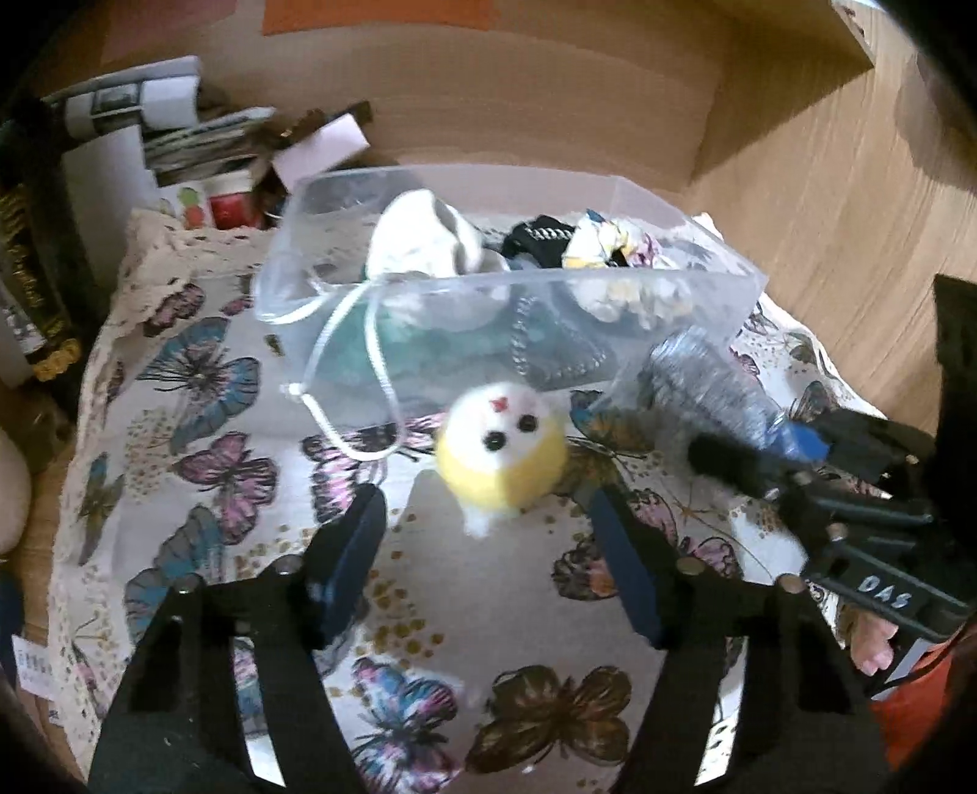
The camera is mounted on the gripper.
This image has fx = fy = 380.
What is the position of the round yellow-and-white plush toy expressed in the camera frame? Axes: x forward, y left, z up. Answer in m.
(0.127, -0.004, -0.020)
